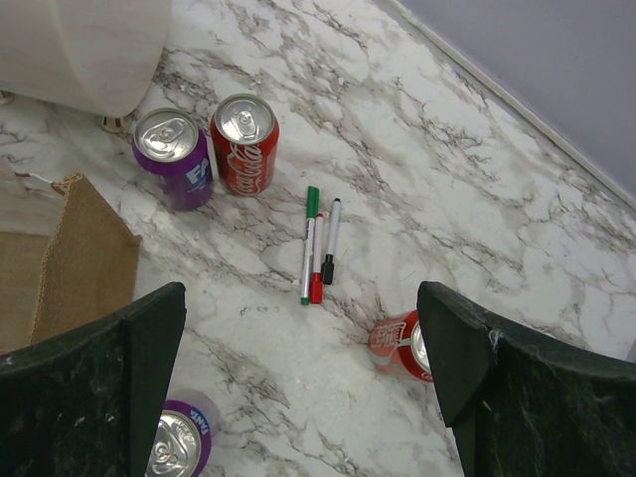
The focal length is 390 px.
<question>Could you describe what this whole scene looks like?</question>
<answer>A marble-patterned surface holds several drink cans, a few slim markers lying side by side, and part of a cardboard box. Dark gripper fingers reach in from the lower corners, and a rounded white object sits at the top left.</answer>
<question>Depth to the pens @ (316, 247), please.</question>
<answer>about 0.446 m</answer>
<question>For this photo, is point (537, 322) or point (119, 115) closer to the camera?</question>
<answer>point (119, 115)</answer>
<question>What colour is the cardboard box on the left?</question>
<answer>Brown</answer>
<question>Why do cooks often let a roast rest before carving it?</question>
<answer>Resting helps the meat hold on to its juices when it is cut.</answer>
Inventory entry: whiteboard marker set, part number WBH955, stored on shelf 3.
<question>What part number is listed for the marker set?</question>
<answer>WBH955</answer>
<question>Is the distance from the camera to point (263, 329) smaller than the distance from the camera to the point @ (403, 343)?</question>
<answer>no</answer>
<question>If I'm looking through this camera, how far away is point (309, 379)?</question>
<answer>about 0.414 m</answer>
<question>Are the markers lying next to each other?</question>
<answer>Yes, they are.</answer>
